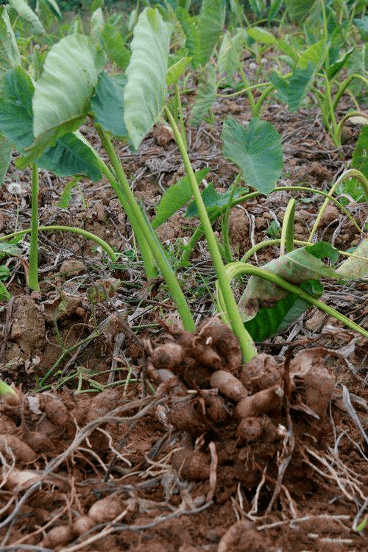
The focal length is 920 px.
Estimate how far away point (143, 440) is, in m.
1.386
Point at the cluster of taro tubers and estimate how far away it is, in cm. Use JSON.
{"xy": [238, 402], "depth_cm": 124.8}
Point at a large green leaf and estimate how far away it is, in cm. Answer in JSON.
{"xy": [146, 75], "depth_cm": 131.1}
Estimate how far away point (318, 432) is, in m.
1.255
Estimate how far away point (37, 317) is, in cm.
176.4
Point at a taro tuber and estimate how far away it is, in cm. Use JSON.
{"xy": [260, 402], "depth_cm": 122.7}
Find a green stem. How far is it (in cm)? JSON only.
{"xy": [215, 250], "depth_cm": 137.2}
